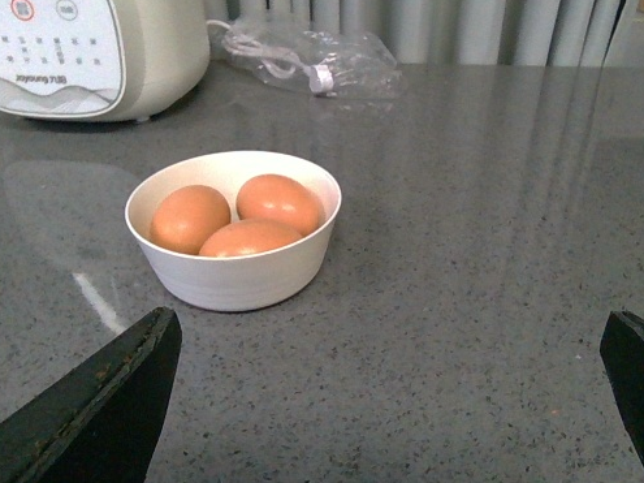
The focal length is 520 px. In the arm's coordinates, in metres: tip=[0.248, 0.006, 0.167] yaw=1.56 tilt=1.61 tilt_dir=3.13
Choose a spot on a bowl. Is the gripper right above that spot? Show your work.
Bowl: at (240, 283)
Going straight down, the gripper lands: below the picture
Gap right in the picture ≈ -0.058 m
Gap up in the picture ≈ 0.129 m
Picture right, in the arm's axes = (cos(yaw), sin(yaw)) = (cos(1.56), sin(1.56)) = (0.011, 1.000)
Picture up, in the arm's axes = (-sin(yaw), cos(yaw)) = (-1.000, 0.011)
Move = gap right * picture right + gap up * picture up = -0.058 * (0.011, 1.000) + 0.129 * (-1.000, 0.011) = (-0.130, -0.057) m
Goal = tip + move = (0.248, 0.006) + (-0.130, -0.057) = (0.118, -0.051) m
Distance to move = sqrt((-0.130)^2 + (-0.057)^2) = 0.142 m
Lined up (within 0.02 m)? 0.142 >= 0.02, so no
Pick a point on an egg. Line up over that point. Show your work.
Egg: at (245, 237)
Going straight down, the gripper lands: below the picture
Gap right in the picture ≈ -0.057 m
Gap up in the picture ≈ 0.146 m
Picture right, in the arm's axes = (cos(yaw), sin(yaw)) = (cos(1.56), sin(1.56)) = (0.011, 1.000)
Picture up, in the arm's axes = (-sin(yaw), cos(yaw)) = (-1.000, 0.011)
Move = gap right * picture right + gap up * picture up = -0.057 * (0.011, 1.000) + 0.146 * (-1.000, 0.011) = (-0.147, -0.055) m
Goal = tip + move = (0.248, 0.006) + (-0.147, -0.055) = (0.101, -0.049) m
Distance to move = sqrt((-0.147)^2 + (-0.055)^2) = 0.157 m
Lined up to begin with (within 0.02 m)? 0.157 >= 0.02, so no
